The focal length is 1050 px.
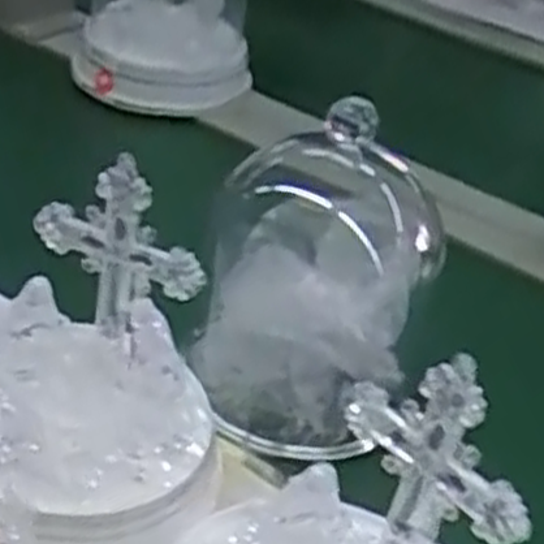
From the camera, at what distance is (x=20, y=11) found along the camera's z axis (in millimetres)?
1028

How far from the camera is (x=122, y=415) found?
494 mm

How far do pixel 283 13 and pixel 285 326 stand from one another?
1.506ft

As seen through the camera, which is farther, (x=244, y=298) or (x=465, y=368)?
(x=244, y=298)

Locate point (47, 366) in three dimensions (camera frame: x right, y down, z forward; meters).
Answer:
(-0.110, 0.046, 0.505)

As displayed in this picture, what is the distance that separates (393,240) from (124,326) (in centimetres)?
14.6

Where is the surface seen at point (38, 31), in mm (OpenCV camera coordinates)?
(-209, -214, 932)

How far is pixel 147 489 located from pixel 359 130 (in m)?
0.198

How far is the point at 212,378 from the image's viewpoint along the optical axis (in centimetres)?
57.3

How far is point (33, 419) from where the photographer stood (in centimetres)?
47.2

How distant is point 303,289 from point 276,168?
6.4 centimetres

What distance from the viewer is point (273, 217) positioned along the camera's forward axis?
0.597 meters

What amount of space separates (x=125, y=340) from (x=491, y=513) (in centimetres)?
20.2

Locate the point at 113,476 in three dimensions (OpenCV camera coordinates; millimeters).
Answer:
(-71, 93, 463)

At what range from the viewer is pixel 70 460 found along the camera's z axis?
0.463 m

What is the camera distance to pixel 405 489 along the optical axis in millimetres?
421

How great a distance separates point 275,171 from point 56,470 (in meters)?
0.192

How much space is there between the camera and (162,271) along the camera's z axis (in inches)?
18.85

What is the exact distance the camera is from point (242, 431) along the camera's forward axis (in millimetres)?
558
